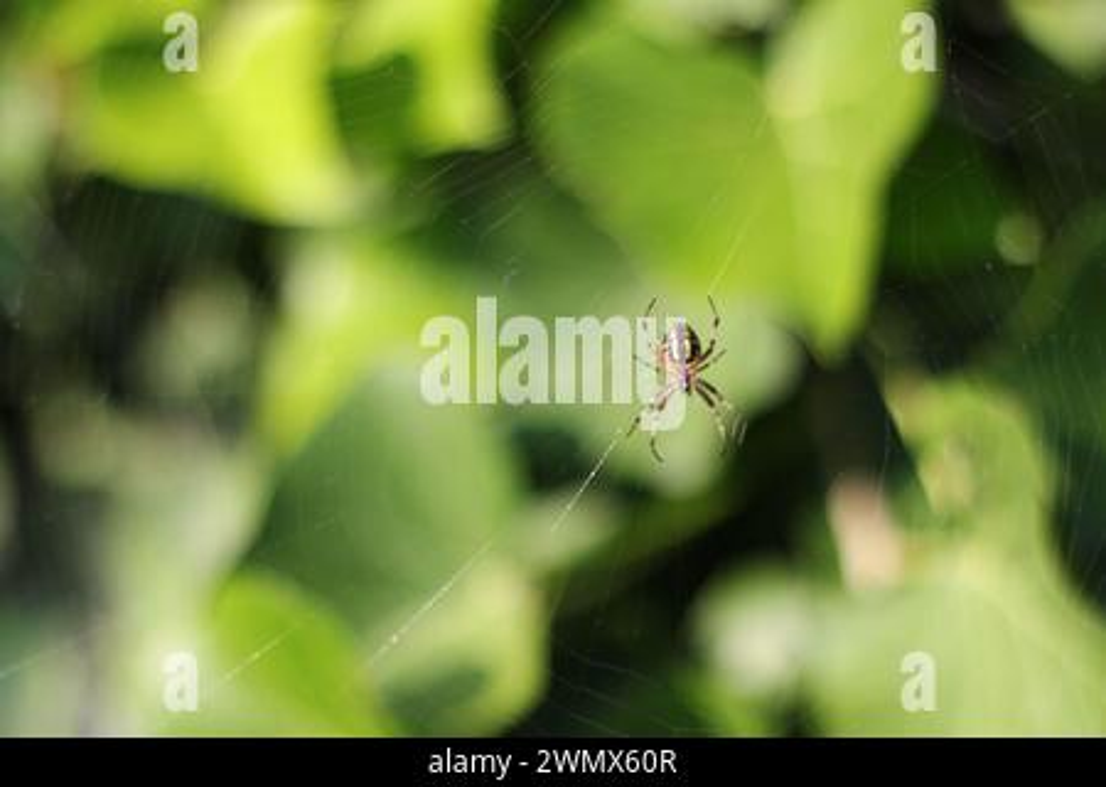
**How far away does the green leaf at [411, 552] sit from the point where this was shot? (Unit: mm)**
376mm.

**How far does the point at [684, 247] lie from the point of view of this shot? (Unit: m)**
0.362m.

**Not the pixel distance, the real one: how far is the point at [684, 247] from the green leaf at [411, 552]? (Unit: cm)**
7.3cm.

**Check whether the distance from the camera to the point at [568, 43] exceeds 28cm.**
Yes.

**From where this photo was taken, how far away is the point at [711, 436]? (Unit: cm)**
39.7cm.

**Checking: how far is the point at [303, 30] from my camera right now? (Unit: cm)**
37.3cm.

